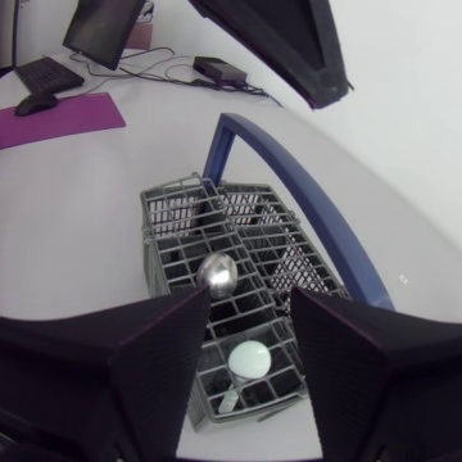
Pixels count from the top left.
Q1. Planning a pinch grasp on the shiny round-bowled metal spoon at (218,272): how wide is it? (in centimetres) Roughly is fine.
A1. That'd be about 3 centimetres.

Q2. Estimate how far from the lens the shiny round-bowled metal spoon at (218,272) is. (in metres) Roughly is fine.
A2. Around 0.20 metres.

